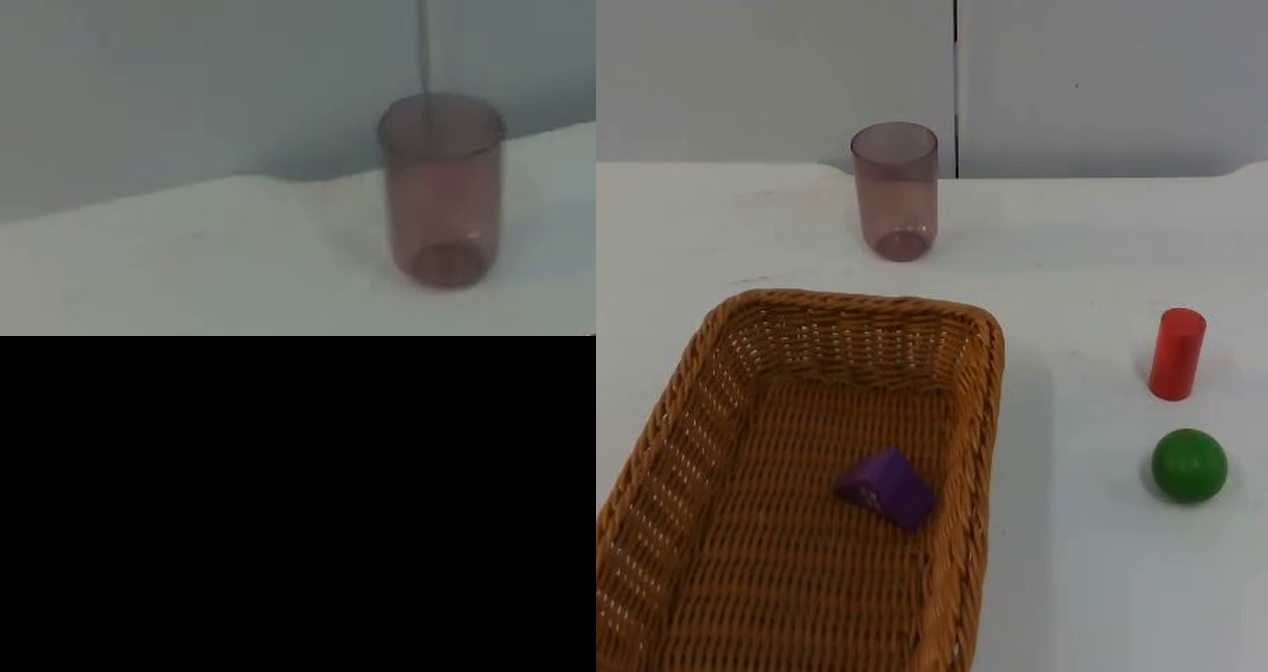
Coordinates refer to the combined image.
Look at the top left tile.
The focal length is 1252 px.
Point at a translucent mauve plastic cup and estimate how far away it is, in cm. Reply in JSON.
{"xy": [445, 191], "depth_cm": 68.8}
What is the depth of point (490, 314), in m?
0.719
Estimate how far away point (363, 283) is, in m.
0.747
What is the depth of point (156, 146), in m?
0.818
